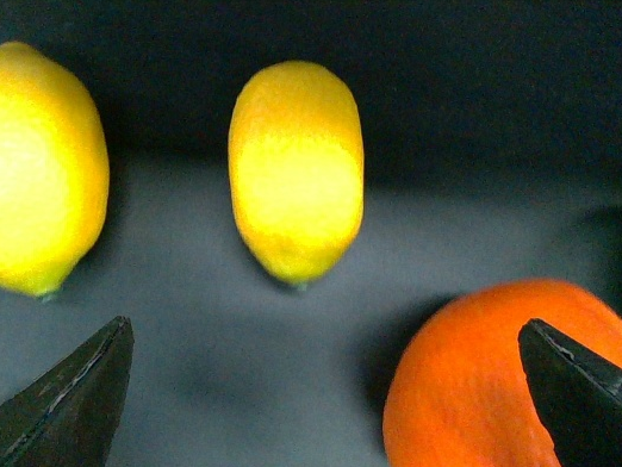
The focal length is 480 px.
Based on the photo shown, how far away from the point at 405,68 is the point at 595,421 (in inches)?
6.96

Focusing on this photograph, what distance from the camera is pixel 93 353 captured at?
83mm

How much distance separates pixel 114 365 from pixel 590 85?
241 millimetres

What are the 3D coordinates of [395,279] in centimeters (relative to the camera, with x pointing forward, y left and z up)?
(20.4, -3.5, -1.9)

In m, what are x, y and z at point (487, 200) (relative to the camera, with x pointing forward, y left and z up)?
(0.214, -0.078, 0.015)

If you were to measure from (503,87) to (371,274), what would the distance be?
0.360 feet

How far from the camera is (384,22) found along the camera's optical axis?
224 millimetres

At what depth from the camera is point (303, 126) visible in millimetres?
159

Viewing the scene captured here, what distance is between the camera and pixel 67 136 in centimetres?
16.1

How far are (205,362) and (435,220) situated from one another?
0.115 metres

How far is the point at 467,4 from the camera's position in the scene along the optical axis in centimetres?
22.9

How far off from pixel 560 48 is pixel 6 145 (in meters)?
0.242

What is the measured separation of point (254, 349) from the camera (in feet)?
0.651

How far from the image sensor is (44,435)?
67 mm

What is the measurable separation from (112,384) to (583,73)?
243 mm

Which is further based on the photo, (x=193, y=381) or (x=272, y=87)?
(x=193, y=381)

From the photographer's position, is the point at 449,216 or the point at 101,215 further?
the point at 449,216

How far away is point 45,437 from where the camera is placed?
0.067m

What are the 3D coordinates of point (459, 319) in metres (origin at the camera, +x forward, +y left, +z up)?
(0.145, -0.044, -0.026)

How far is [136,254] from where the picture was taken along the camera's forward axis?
19.9cm

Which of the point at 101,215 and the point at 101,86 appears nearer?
the point at 101,215
